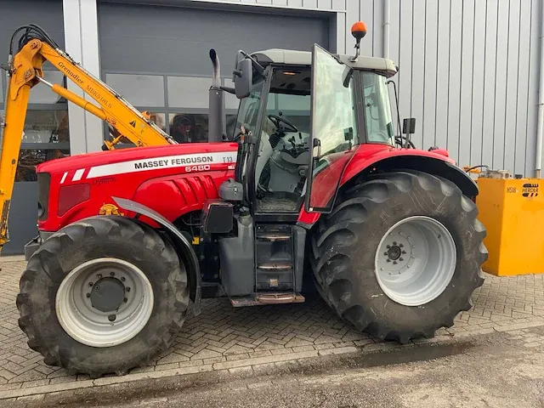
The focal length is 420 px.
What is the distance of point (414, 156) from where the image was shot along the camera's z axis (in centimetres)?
378

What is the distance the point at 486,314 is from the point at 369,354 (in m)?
1.75

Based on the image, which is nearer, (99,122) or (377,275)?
(377,275)

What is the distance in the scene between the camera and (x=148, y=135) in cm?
553

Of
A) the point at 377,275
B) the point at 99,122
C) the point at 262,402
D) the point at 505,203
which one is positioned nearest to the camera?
the point at 262,402

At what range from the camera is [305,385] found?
9.96 ft

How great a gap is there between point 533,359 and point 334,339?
1.62 m

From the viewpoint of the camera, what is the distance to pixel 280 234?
3803 mm

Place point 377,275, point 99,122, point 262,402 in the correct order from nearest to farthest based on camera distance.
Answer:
1. point 262,402
2. point 377,275
3. point 99,122

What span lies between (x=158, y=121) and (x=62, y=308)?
16.6ft

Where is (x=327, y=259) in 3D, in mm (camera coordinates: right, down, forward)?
(468, 468, 3518)

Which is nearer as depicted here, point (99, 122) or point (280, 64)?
point (280, 64)

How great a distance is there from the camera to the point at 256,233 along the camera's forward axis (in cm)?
376

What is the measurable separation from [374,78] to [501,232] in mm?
2040

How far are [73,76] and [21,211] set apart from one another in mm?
3270

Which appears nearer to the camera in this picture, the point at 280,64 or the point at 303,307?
the point at 280,64

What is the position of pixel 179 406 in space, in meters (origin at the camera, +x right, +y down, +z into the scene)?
(-0.61, 1.35, 2.79)

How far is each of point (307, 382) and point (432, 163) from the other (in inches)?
89.4

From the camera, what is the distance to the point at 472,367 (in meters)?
3.29

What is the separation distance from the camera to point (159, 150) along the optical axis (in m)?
3.83

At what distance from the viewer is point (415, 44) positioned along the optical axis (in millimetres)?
8156

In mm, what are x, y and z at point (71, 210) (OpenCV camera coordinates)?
(-1755, 56, 3672)

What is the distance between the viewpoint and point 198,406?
278 cm
